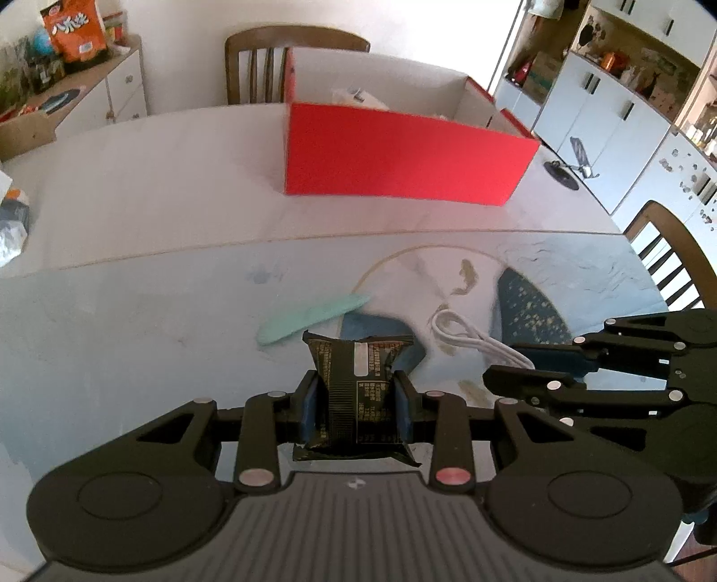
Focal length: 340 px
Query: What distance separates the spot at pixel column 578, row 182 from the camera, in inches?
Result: approximately 20.7 in
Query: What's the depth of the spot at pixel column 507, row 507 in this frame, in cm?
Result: approximately 4.7 cm
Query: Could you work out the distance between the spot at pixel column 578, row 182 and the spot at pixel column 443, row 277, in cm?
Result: approximately 46.7 cm
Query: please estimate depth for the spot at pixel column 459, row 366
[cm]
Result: approximately 26.0 cm
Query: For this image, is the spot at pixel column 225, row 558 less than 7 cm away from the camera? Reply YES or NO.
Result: YES
